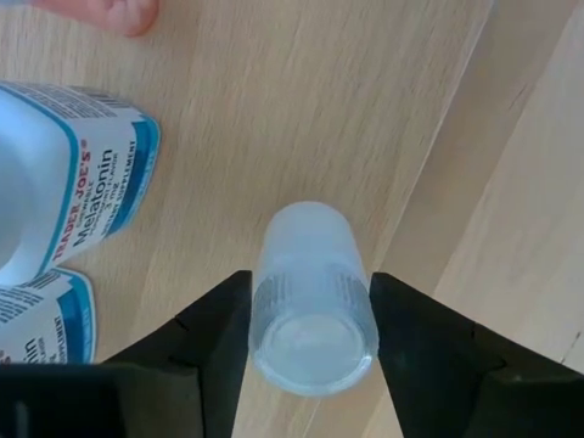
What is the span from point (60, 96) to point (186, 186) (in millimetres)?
56

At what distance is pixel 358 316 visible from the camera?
0.089 m

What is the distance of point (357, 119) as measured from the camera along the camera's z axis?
0.481 feet

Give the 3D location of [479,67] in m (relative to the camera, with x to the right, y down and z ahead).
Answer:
(0.083, -0.067, 0.178)

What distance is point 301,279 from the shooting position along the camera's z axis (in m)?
0.096

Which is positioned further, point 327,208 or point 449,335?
point 327,208

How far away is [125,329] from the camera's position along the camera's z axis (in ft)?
0.596

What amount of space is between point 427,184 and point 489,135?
34 mm

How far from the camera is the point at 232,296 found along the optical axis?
0.282ft

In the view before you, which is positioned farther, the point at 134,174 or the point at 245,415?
the point at 245,415

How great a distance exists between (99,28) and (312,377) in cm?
14.8

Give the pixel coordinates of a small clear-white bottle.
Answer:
(313, 298)

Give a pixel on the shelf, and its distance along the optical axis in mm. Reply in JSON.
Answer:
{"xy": [371, 135], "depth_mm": 147}

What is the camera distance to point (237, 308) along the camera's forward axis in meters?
0.080

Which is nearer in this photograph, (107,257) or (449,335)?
(449,335)

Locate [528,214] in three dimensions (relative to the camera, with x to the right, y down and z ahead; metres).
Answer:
(0.112, -0.002, 0.190)

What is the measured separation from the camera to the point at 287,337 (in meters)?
0.087

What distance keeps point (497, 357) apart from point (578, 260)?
169 mm

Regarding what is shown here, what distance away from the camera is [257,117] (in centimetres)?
15.1
